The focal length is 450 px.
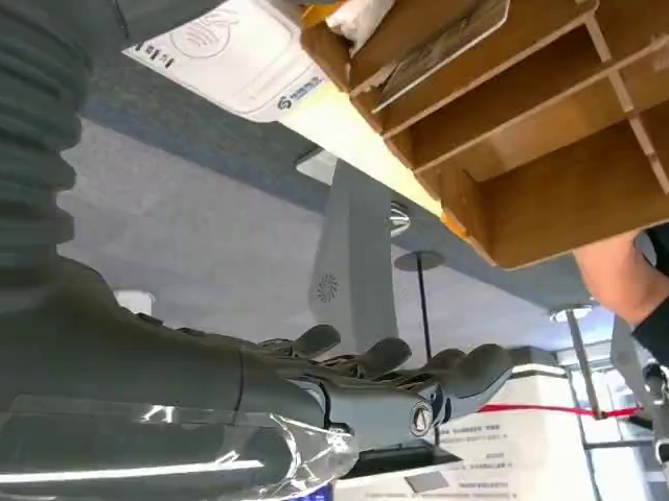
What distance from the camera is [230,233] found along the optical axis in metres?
2.25

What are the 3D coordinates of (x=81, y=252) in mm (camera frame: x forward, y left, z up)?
(2381, 1264, -9)

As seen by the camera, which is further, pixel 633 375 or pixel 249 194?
pixel 633 375

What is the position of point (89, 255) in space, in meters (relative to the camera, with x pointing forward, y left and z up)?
(2.418, 1.243, -0.025)

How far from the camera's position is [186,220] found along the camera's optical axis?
2117 millimetres

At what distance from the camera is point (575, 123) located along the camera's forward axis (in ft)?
0.79

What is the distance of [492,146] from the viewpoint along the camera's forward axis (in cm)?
26.5

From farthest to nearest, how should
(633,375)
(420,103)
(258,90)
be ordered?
(633,375)
(258,90)
(420,103)

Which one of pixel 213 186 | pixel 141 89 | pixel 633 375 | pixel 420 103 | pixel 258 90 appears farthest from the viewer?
pixel 633 375

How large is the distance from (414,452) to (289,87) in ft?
3.87

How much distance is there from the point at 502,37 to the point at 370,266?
1.28 m

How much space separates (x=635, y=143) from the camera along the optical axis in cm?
22.7

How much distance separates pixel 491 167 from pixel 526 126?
3.6 centimetres

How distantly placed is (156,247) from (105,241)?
228 millimetres

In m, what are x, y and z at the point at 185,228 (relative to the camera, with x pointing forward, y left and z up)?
(2.175, 0.686, 0.104)

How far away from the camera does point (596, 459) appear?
5.16 meters

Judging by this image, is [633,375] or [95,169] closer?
[95,169]

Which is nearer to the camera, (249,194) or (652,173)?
(652,173)

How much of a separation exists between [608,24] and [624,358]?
360.8 cm

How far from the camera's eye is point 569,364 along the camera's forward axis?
5.42 meters

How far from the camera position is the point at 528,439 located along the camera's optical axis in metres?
4.81

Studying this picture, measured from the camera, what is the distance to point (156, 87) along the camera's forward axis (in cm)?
133.9

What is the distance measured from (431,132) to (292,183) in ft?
5.37
